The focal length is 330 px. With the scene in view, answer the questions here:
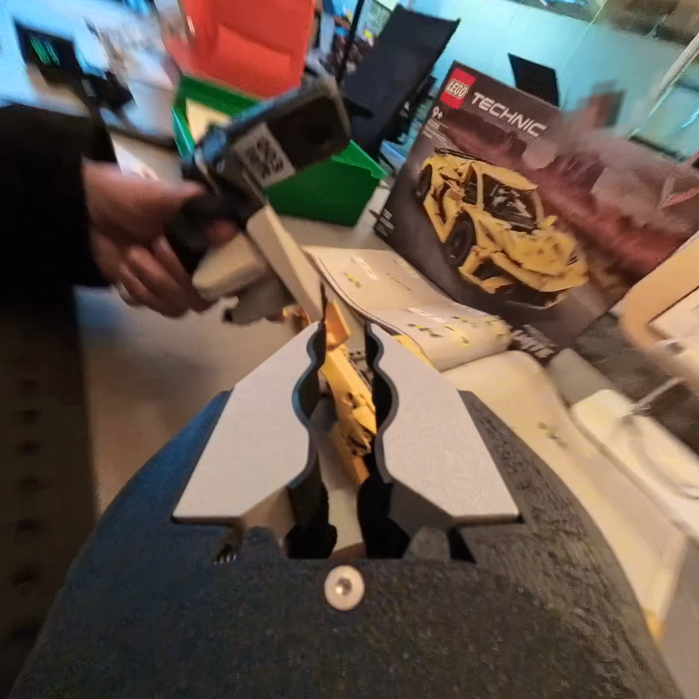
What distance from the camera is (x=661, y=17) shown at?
2.991 metres

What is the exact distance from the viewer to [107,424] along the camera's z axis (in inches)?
8.41

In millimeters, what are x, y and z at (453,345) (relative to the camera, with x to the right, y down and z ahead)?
(119, -4, 379)

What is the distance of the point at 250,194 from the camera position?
0.564 feet

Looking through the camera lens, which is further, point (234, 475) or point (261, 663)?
point (234, 475)

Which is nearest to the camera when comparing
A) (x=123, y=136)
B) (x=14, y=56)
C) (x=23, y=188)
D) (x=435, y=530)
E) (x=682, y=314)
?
(x=435, y=530)

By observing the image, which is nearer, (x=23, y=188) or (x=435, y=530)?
(x=435, y=530)

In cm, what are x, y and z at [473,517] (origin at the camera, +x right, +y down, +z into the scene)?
(2.4, 3.2, 6.2)

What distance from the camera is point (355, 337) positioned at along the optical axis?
38.0 cm

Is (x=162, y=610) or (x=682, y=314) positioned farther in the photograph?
(x=682, y=314)

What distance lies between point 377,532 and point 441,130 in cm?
55.5

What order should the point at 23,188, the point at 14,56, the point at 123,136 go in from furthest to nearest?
the point at 14,56
the point at 123,136
the point at 23,188

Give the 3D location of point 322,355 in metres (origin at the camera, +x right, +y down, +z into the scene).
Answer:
(-0.010, 0.002, 0.123)

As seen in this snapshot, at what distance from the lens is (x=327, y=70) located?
2917 mm

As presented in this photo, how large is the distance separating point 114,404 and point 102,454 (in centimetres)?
3.7

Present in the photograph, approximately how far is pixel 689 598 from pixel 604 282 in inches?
12.88

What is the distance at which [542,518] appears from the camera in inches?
2.43

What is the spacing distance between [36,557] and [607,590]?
21.1cm

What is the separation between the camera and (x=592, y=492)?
331mm

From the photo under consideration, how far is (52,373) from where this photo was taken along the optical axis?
207 mm

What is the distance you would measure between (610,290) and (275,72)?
941mm

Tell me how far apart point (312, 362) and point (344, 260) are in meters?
0.417

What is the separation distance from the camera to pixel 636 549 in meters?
0.297
